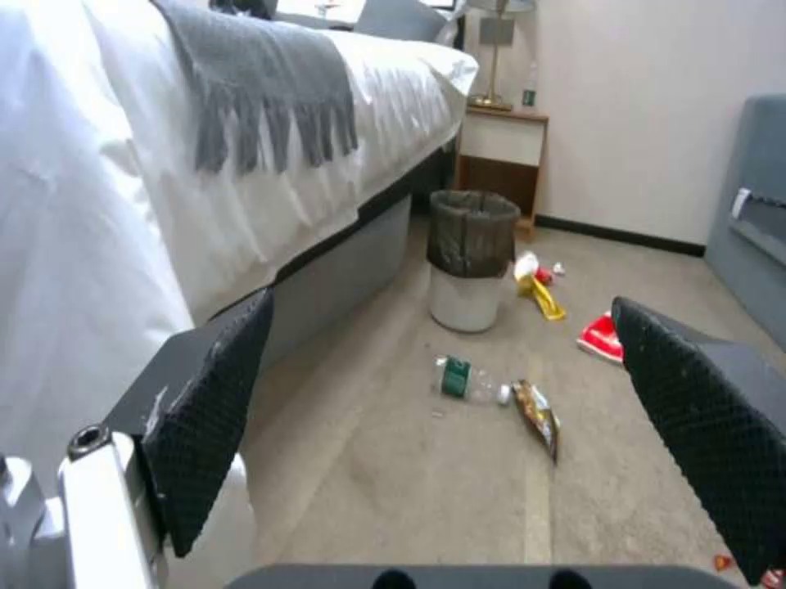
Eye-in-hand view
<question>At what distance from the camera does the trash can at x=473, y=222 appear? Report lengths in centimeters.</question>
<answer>The depth is 99.6 cm.</answer>
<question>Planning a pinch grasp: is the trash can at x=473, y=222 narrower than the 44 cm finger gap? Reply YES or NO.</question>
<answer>YES.</answer>
